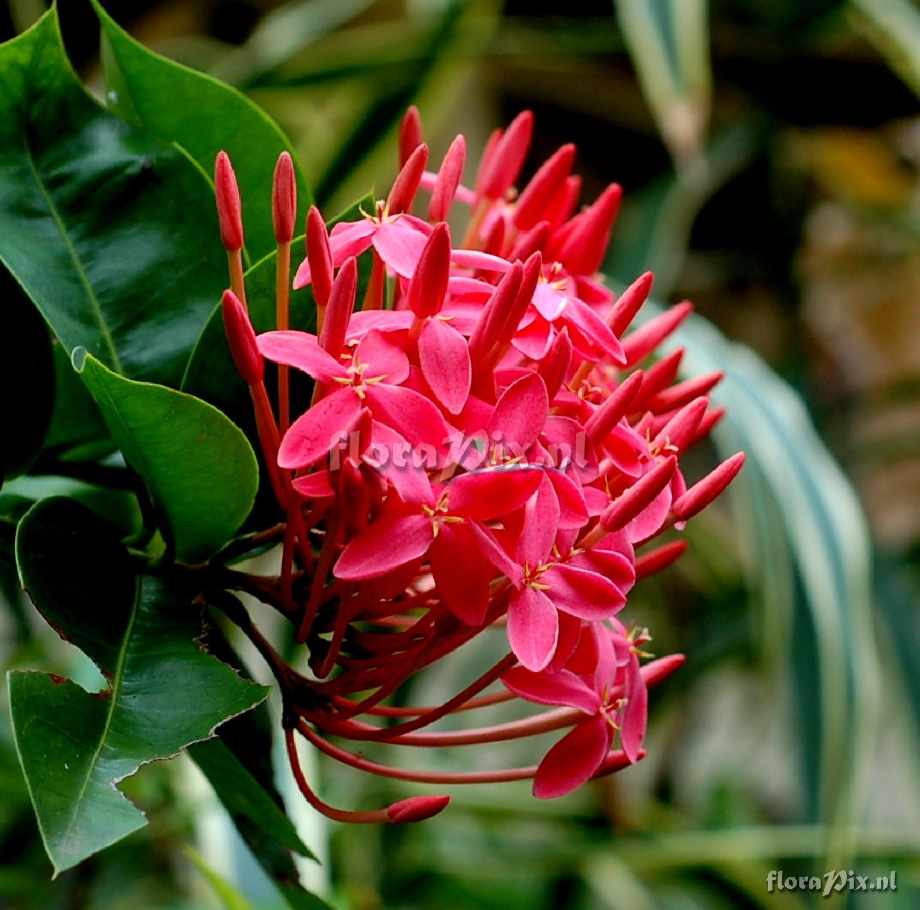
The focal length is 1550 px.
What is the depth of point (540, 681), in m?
0.249
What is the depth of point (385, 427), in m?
0.239
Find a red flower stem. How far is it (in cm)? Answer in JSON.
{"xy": [282, 326], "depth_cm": 25.5}
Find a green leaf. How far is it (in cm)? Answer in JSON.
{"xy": [132, 669], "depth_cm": 24.5}
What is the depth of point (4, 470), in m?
0.275
